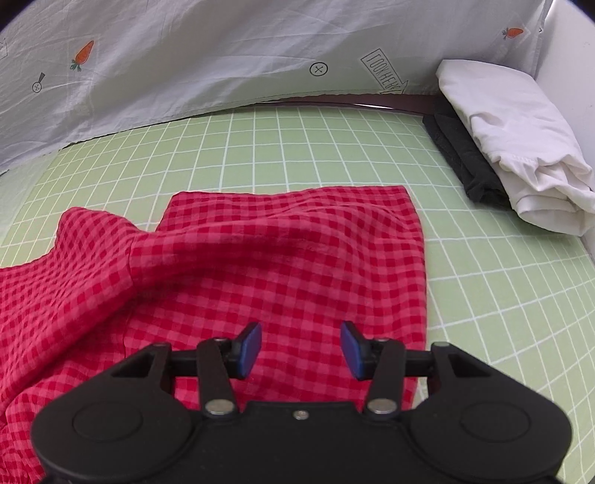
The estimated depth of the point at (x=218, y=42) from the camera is 0.325 m.
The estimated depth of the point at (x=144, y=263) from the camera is 0.171 m.
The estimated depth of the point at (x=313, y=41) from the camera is 0.323 m.
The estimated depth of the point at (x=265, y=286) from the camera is 0.203 m.
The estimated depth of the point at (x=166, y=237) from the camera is 0.177 m.
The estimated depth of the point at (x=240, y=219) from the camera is 0.258 m.
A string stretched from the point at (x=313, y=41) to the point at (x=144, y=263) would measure 0.383 m.
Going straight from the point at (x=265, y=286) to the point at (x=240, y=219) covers 0.086 m.
